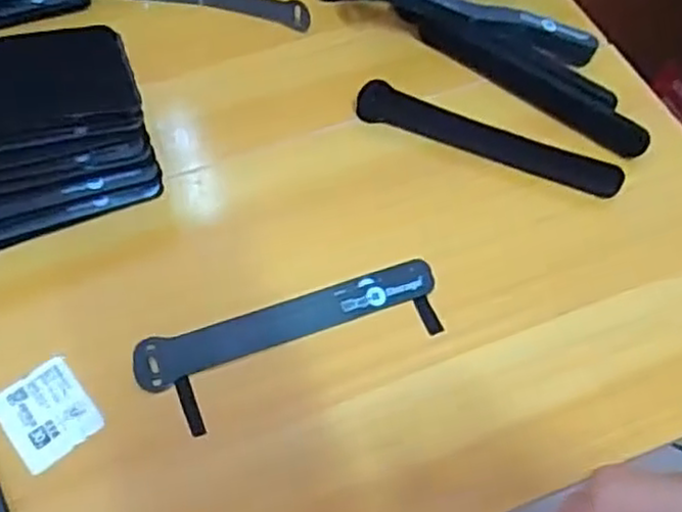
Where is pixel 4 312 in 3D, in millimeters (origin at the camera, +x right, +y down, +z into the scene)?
(-222, 37, 475)

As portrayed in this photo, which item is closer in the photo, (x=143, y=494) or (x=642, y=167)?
(x=143, y=494)

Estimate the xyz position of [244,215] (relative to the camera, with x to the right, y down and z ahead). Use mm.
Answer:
(-74, -32, 559)

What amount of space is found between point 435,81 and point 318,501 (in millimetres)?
337

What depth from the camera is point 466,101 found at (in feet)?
1.891

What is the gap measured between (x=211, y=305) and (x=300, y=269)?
0.072 meters

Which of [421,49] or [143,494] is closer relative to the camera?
[143,494]

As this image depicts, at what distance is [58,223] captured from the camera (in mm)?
506

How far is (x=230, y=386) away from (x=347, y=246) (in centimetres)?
15.7

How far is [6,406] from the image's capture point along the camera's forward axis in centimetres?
44.0

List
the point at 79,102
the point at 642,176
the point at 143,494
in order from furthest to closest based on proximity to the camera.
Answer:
the point at 642,176 → the point at 79,102 → the point at 143,494

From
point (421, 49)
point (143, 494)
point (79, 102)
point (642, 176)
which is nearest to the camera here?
point (143, 494)

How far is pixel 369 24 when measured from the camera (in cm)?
60.1

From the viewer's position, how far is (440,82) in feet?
1.913

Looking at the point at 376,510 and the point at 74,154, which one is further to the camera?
the point at 74,154

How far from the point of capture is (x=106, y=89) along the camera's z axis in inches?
18.99

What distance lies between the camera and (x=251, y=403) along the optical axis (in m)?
0.441

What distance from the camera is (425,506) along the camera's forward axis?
42.4 cm

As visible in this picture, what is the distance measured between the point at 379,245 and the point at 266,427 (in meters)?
0.175

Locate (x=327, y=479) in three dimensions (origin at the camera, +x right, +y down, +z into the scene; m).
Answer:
(-0.008, 0.130, 0.425)

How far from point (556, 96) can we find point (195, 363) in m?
0.338

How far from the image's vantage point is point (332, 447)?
0.431 m

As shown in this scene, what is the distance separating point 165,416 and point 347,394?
11.1 centimetres
